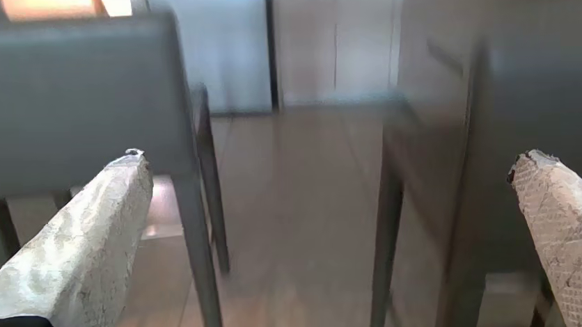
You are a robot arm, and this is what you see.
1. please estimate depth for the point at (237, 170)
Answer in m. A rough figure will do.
Approx. 1.91 meters
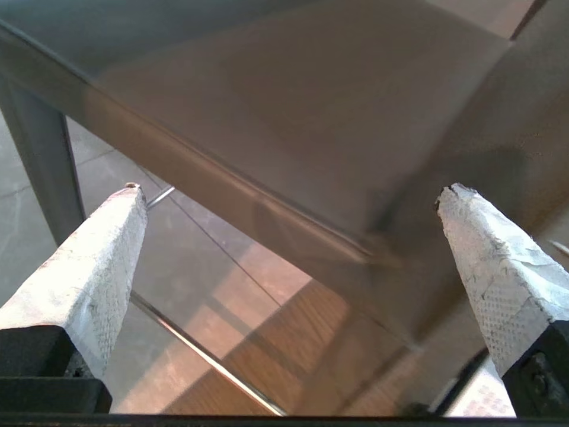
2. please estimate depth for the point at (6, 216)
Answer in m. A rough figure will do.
Approx. 0.81 meters
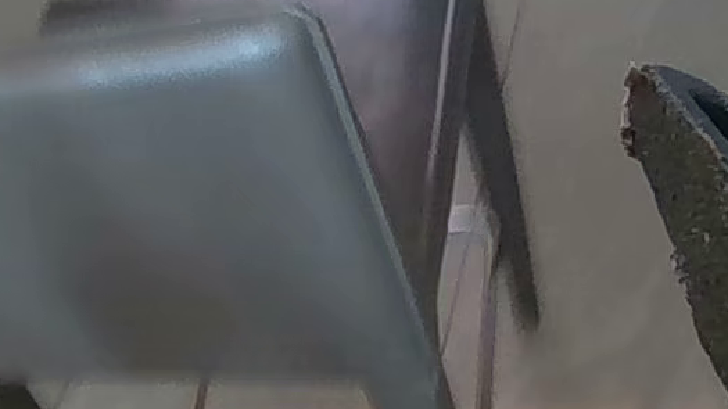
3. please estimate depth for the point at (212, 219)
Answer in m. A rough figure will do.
Approx. 0.36 meters
